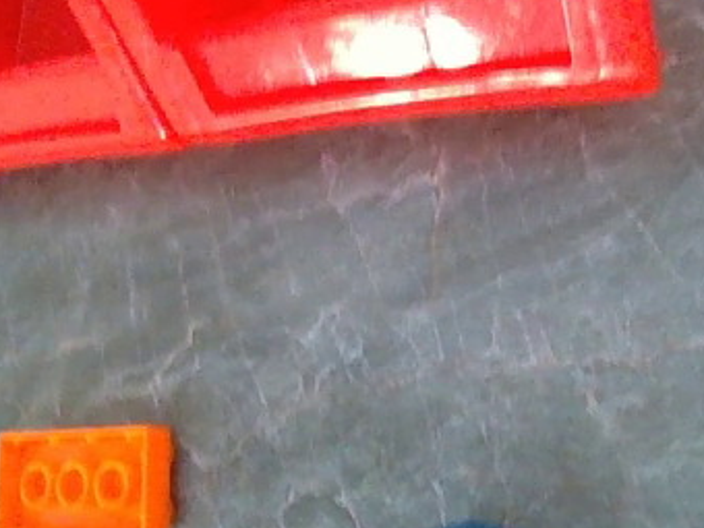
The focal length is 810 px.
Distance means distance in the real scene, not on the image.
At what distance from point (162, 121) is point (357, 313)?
0.232 feet

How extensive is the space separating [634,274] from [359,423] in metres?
0.078

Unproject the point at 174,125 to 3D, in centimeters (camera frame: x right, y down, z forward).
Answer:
(-4.5, -3.5, 21.1)

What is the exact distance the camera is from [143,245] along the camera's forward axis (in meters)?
0.258

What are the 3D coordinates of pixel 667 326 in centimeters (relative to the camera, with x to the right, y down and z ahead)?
(6.9, 1.4, 17.2)

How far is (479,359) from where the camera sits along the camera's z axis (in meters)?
0.193

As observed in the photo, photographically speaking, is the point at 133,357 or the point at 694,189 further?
the point at 133,357

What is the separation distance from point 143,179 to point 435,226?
106mm

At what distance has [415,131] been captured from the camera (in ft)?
0.702

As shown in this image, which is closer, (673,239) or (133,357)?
(673,239)

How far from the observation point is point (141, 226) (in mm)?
260

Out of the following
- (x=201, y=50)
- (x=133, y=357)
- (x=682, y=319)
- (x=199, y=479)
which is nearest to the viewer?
(x=682, y=319)

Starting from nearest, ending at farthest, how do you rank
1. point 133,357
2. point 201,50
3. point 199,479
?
point 201,50 < point 199,479 < point 133,357

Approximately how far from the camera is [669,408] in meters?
0.169

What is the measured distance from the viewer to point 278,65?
0.190m

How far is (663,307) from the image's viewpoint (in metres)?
0.173

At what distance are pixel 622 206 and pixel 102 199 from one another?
16.9 centimetres

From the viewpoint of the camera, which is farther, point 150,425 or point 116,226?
point 116,226

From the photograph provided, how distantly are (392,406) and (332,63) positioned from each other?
0.278 ft

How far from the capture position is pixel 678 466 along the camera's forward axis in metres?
0.166

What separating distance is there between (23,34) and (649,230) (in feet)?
0.775

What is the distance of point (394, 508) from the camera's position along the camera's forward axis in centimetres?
19.8

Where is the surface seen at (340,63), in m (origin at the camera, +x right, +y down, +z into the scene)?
(-0.002, -0.045, 0.182)
